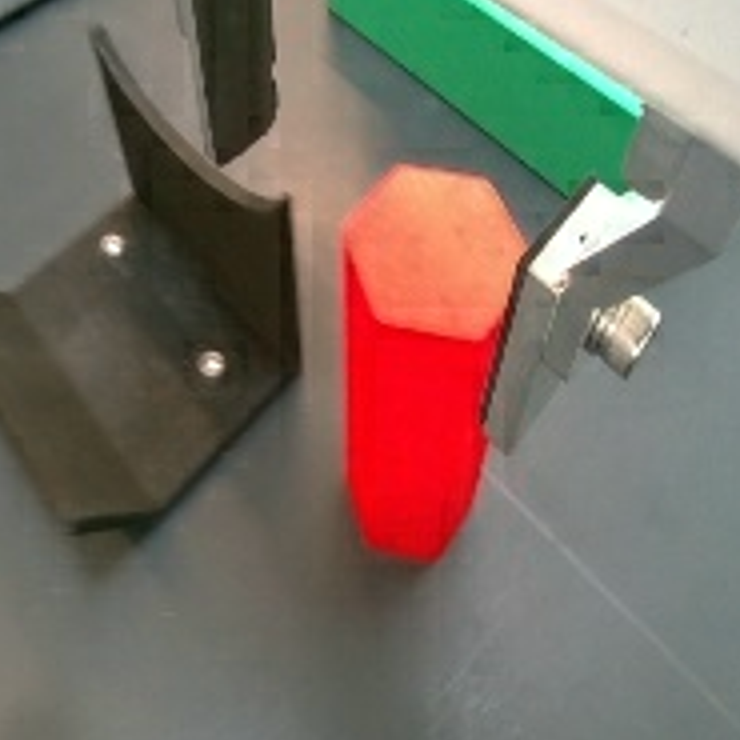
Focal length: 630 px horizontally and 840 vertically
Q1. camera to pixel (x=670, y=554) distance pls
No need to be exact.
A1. Approximately 9 inches.

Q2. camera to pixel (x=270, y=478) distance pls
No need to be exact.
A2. Approximately 10 inches.

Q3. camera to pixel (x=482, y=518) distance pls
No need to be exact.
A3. Approximately 10 inches.

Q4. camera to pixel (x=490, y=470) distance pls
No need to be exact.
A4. Approximately 10 inches.

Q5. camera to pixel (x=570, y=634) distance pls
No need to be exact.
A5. Approximately 9 inches.

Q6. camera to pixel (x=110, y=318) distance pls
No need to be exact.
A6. Approximately 11 inches.

